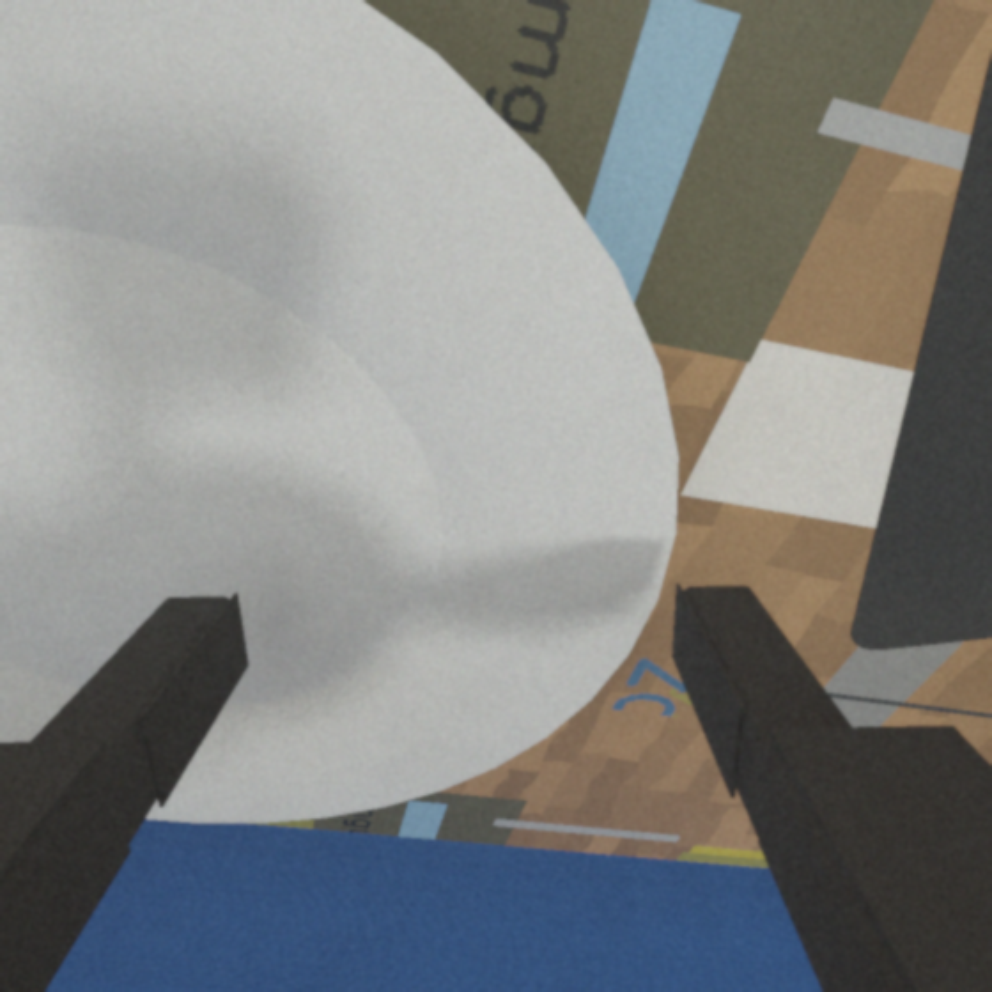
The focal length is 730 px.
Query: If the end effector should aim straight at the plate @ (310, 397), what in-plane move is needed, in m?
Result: left 0.032; up 0.040
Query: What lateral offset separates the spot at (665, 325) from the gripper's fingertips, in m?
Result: right 0.042
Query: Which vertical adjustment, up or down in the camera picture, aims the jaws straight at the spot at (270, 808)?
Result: down
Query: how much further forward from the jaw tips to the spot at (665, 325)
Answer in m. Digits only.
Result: 0.026
